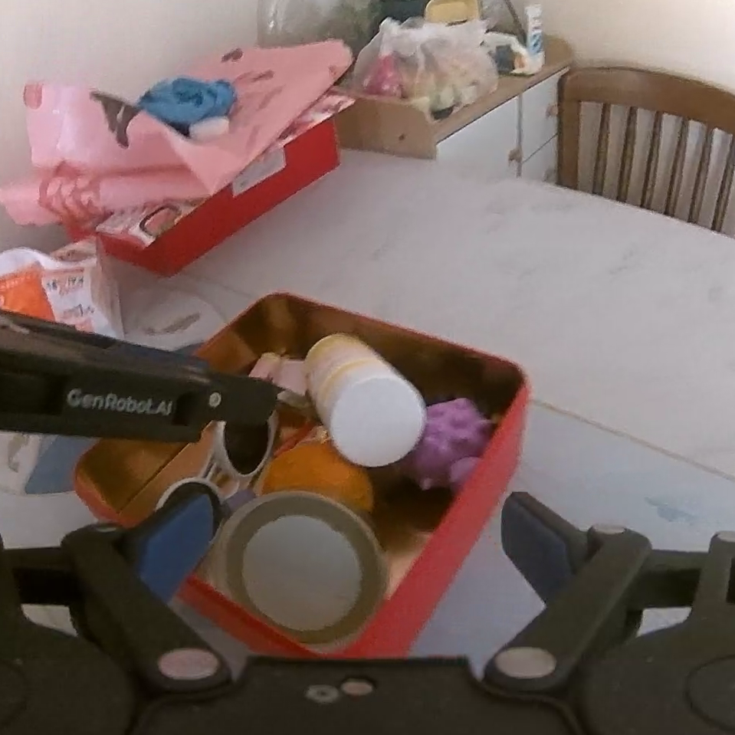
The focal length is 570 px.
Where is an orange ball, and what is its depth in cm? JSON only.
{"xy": [318, 469], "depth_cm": 26.4}
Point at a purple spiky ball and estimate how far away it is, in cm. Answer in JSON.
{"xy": [452, 442], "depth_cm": 27.6}
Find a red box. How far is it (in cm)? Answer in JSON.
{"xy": [234, 212], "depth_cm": 56.4}
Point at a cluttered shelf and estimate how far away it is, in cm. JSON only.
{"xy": [448, 113], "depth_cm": 71.7}
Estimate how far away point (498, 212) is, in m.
0.544
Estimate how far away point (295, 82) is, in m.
0.532
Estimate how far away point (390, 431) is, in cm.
26.2
